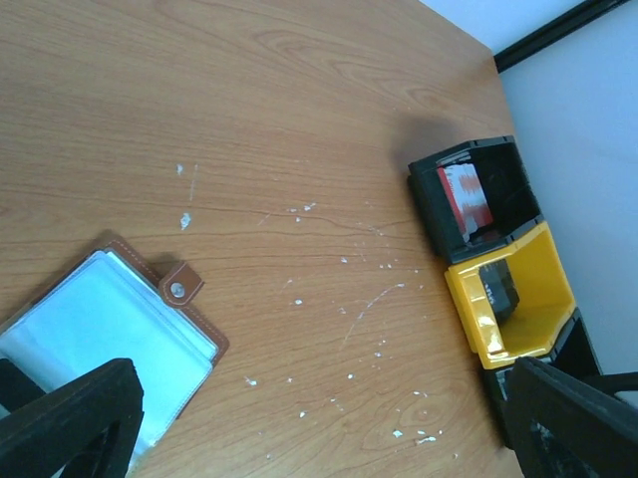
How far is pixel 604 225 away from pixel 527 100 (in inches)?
11.46

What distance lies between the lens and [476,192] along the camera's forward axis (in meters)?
0.536

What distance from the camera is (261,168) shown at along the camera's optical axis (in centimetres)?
32.7

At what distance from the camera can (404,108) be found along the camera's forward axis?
0.507 m

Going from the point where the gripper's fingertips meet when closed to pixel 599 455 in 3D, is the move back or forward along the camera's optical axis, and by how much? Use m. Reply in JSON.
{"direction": "back", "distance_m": 0.026}

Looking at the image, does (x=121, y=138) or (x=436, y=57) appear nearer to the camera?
(x=121, y=138)

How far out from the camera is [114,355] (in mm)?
211

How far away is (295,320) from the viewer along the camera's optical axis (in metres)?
0.310

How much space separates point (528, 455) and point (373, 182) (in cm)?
35.1

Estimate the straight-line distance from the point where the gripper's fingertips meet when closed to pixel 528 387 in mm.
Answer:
48

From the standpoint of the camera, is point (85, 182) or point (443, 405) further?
point (443, 405)

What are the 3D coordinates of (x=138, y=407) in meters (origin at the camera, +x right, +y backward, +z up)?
(-0.047, -0.102, -0.044)

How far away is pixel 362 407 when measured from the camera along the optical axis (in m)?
0.331

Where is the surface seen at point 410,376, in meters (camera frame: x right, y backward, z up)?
(0.092, -0.380, -0.134)

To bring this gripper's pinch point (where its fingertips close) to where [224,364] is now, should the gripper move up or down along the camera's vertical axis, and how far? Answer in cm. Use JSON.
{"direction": "down", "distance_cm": 5.0}

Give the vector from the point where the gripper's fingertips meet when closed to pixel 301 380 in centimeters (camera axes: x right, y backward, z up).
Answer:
(-1.2, -20.4, -7.3)

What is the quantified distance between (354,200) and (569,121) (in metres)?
0.591

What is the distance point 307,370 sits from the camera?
0.305 meters

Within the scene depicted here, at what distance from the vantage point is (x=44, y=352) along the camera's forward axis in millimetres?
190

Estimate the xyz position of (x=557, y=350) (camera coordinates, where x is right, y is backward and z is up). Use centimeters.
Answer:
(27.0, -43.1, -12.3)

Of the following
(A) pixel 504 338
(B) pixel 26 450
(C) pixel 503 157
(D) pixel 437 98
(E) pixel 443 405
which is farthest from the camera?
(D) pixel 437 98

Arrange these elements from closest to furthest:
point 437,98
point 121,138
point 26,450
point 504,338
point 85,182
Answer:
point 26,450 < point 85,182 < point 121,138 < point 504,338 < point 437,98

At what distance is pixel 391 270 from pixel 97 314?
0.904ft

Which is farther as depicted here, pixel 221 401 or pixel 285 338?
pixel 285 338

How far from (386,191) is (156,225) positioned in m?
0.258

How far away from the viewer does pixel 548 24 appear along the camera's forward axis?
74.6 centimetres

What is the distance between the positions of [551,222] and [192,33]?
725 millimetres
